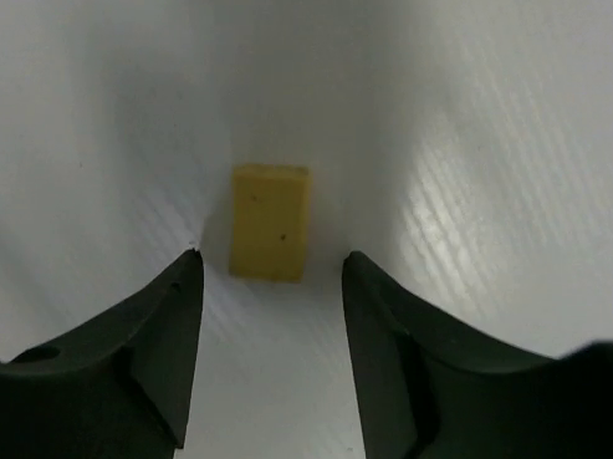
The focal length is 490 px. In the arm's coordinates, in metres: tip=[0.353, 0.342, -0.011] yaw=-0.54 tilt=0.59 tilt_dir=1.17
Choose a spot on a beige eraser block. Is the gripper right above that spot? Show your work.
Beige eraser block: at (270, 222)
Going straight down, the gripper lands at: (273, 261)
Error right in the image ~ 0.000 m
Error up in the image ~ 0.015 m
Image right, in the arm's axes = (cos(yaw), sin(yaw)) = (cos(-0.54), sin(-0.54)) = (0.858, -0.514)
Image up, in the arm's axes = (-sin(yaw), cos(yaw)) = (0.514, 0.858)
Move = error right * image right + error up * image up = 0.000 * (0.858, -0.514) + 0.015 * (0.514, 0.858) = (0.008, 0.013) m
New position = tip + move = (0.353, 0.342) + (0.008, 0.013) = (0.361, 0.355) m
Length of the move = sqrt(0.008**2 + 0.013**2) = 0.015 m
Lined up (within 0.02 m)? 0.015 < 0.02, so yes
